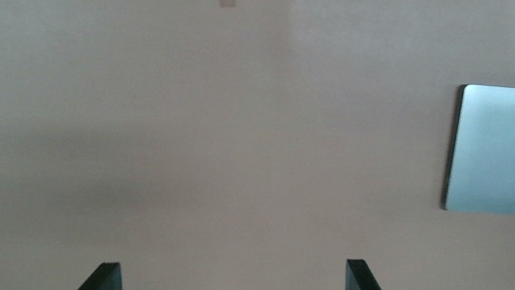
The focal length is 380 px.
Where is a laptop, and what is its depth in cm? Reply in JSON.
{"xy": [509, 152], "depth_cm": 61.7}
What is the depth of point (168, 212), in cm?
59.9
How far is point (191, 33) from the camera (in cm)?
56.2
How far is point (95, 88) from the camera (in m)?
0.565
